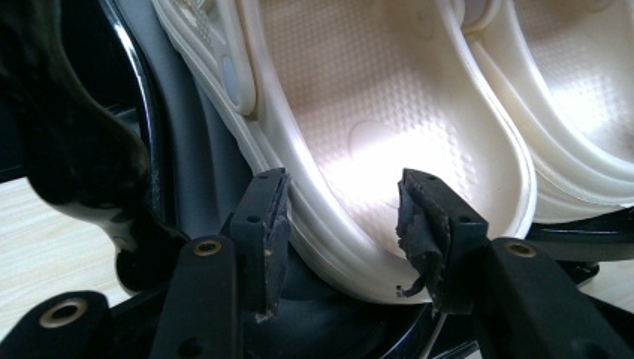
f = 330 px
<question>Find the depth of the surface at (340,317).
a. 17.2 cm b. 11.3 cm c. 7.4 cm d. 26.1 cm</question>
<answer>b</answer>
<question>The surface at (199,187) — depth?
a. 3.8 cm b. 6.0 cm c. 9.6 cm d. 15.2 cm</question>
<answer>d</answer>
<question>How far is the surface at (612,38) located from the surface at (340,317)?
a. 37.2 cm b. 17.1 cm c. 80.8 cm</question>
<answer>b</answer>
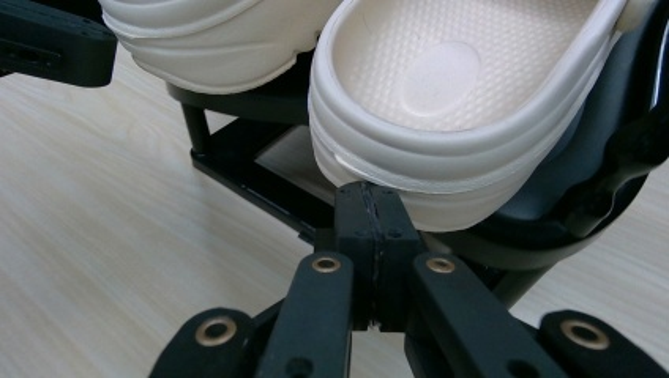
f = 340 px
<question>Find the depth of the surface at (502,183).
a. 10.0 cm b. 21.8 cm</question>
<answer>a</answer>
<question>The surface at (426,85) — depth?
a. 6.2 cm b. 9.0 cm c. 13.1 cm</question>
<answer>c</answer>
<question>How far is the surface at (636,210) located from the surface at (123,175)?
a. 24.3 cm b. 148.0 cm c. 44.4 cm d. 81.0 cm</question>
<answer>c</answer>
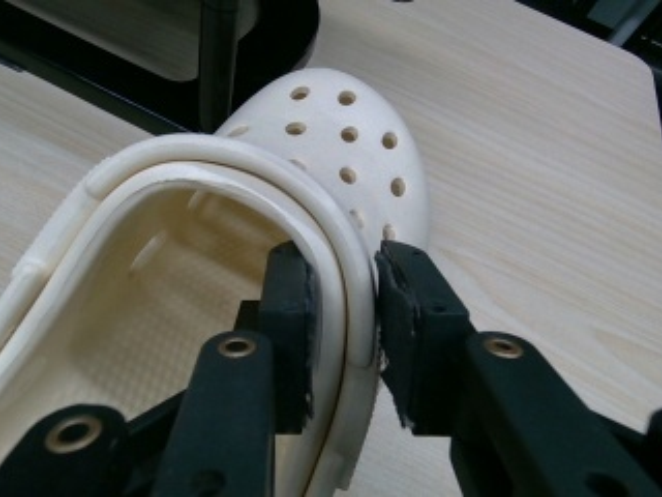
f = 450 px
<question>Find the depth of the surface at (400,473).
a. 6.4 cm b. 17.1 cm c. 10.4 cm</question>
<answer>b</answer>
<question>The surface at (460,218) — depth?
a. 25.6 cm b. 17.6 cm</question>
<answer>a</answer>
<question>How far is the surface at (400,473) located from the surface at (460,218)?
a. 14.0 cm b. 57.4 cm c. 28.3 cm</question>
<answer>a</answer>
